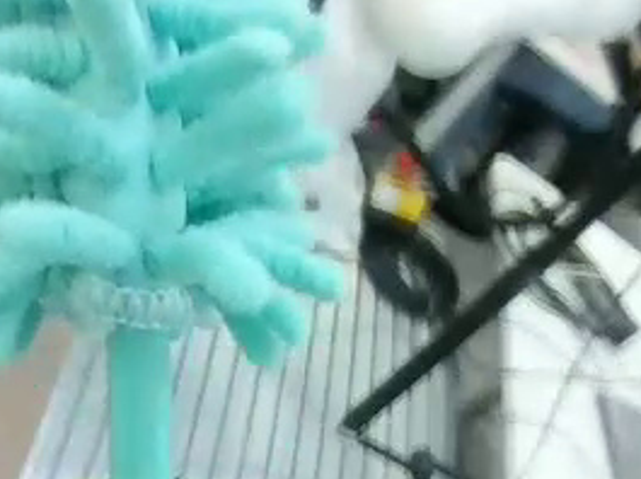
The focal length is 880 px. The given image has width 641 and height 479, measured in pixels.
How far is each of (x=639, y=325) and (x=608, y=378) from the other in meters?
0.145

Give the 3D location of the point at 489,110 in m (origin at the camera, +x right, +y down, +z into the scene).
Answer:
(0.502, -0.379, 2.539)

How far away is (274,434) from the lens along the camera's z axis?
36.27 inches

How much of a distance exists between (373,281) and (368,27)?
35.4 cm

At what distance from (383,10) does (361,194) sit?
0.943 ft

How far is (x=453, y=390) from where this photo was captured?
1111mm

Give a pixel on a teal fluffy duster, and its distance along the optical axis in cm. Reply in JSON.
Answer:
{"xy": [105, 18], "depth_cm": 11.0}

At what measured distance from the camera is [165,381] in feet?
0.426

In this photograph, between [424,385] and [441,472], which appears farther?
[424,385]

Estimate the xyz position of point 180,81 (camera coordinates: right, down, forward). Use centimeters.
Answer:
(-1.9, -2.3, 12.2)

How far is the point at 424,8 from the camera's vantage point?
89.8cm

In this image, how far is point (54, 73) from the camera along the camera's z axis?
0.117 metres

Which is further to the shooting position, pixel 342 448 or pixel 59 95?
pixel 342 448

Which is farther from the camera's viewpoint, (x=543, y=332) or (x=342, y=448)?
(x=543, y=332)

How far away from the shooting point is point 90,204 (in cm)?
11.8

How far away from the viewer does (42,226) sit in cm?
11.1

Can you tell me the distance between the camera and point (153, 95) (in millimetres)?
123

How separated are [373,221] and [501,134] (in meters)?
1.572
